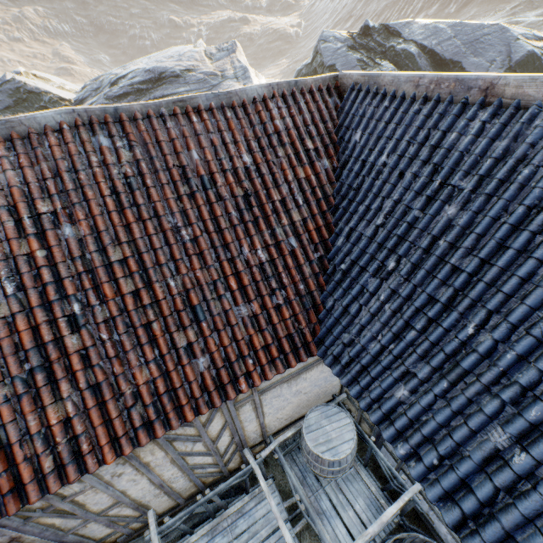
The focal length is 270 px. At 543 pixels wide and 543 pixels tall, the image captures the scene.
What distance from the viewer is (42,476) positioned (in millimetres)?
2955

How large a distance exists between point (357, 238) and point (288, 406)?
127 inches

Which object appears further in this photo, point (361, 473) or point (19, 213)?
point (361, 473)

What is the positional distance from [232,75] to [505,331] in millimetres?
19956

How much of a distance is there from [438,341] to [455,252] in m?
1.00

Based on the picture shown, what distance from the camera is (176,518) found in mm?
4164

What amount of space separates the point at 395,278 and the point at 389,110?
2640mm

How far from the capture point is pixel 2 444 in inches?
115

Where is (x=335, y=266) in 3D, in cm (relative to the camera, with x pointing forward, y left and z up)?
(416, -98, 7)

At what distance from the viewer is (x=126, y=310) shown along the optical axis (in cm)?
344

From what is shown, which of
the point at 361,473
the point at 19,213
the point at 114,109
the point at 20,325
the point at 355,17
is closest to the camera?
the point at 20,325

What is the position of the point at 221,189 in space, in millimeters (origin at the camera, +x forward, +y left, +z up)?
(4031, 737, 1216)

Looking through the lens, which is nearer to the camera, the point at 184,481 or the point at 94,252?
the point at 94,252

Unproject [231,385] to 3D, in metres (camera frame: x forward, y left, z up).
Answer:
(3.60, 0.53, -1.51)

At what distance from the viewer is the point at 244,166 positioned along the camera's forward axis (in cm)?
426

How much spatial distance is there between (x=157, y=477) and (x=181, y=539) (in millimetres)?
1695

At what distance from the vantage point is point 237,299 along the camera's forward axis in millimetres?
3805

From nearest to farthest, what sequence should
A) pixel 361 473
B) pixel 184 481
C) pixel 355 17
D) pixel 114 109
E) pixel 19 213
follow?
pixel 19 213 < pixel 114 109 < pixel 184 481 < pixel 361 473 < pixel 355 17

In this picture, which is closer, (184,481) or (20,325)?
(20,325)

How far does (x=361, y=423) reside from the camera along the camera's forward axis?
18.6 ft

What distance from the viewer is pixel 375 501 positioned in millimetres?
4844

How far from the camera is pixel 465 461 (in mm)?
2512

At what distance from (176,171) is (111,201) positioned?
0.95 metres
